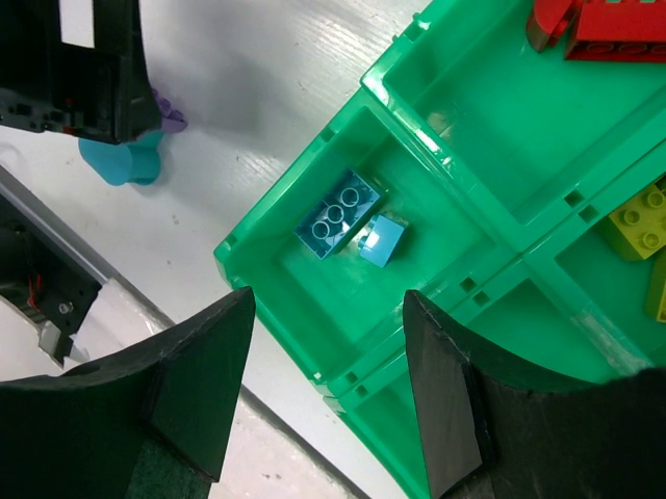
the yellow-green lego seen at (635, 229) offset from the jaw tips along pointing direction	2.9 inches
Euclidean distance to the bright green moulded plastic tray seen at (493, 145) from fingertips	7.1 inches
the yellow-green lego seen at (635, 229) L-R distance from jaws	6.7 inches right
